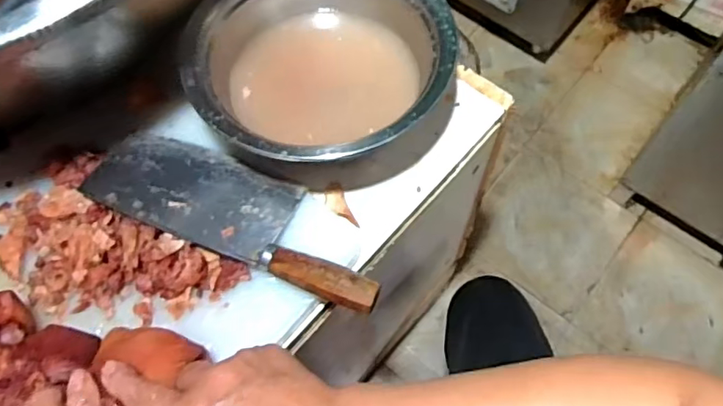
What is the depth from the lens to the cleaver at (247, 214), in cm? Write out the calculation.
Edges: (96, 166), (378, 285)
True size across the view ~ 26.7 cm
Apparent size = sqrt((378 - 96)**2 + (285 - 166)**2) = 306 px
Focal length ~ 560 px
Depth = focal length * true size / apparent size = 560 * 26.7 / 306 = 48.9 cm
